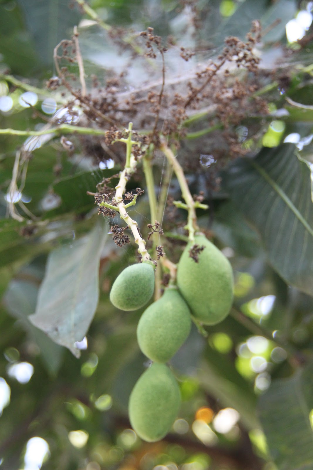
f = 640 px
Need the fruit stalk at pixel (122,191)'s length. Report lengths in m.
Best guess, 0.082 m.
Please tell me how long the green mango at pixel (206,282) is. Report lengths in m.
My estimate is 0.064 m.
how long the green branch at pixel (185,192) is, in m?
Roughly 0.076 m.
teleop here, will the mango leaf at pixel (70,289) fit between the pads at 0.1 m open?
yes
